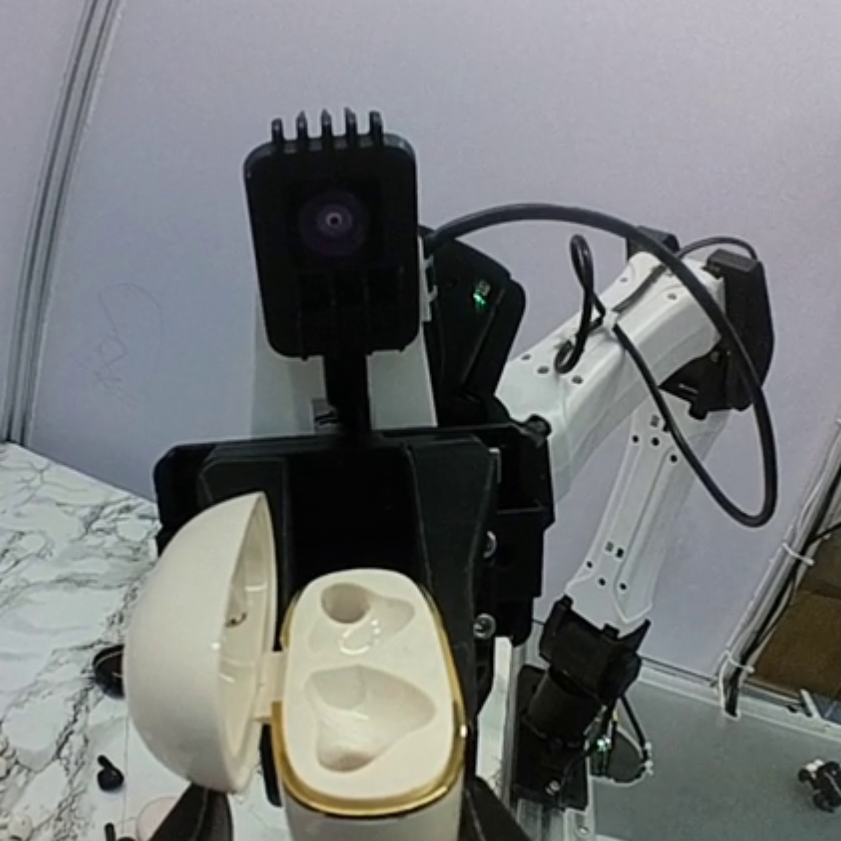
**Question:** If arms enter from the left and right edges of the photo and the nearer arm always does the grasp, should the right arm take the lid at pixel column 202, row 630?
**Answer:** No.

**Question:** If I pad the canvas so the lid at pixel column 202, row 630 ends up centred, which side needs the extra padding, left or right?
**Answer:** Left.

